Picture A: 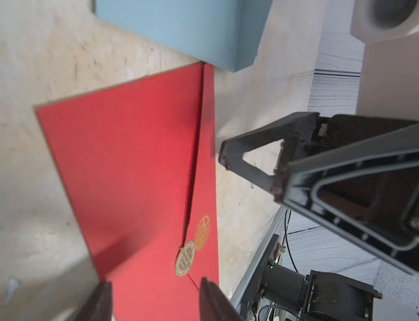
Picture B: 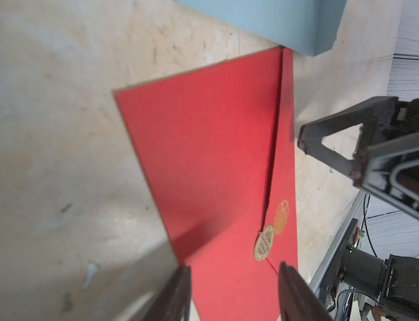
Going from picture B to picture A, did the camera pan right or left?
right
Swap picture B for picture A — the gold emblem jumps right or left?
left
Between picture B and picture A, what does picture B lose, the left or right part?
right
